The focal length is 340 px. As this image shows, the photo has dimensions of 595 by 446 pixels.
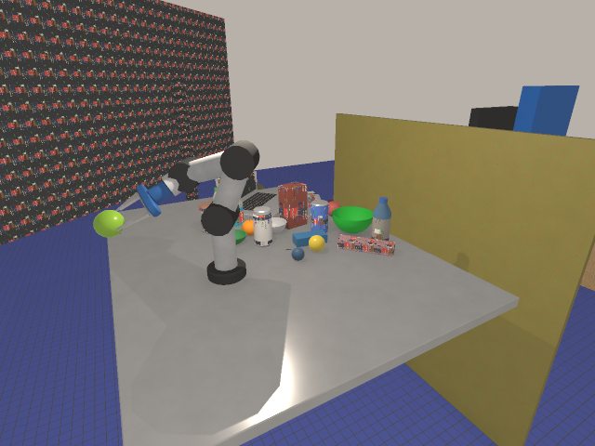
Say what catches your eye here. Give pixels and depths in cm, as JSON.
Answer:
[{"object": "box", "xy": [366, 244], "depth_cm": 114.3}, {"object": "can", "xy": [319, 216], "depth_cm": 126.3}, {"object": "jar", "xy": [262, 226], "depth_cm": 117.0}, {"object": "block", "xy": [306, 237], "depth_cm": 119.6}]

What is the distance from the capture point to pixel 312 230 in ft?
4.097

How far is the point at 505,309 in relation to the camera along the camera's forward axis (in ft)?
2.910

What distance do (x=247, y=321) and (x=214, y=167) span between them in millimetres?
407

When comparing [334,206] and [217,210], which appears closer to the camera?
[217,210]

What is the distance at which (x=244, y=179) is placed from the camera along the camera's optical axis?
89.5 centimetres

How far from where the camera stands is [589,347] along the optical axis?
193.7cm

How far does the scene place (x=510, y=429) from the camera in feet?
4.434

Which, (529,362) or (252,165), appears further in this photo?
(529,362)

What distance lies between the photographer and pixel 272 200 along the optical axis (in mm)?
1660

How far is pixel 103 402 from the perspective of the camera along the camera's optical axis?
5.356 feet

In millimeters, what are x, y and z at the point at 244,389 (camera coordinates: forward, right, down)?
(637, -100, 312)

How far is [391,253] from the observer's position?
1.123 meters

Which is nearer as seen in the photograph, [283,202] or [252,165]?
[252,165]

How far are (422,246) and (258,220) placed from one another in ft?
2.726

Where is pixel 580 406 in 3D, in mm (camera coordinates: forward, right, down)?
(1587, 1317, 854)

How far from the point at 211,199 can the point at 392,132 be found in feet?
3.093

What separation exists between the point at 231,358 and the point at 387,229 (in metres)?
0.702
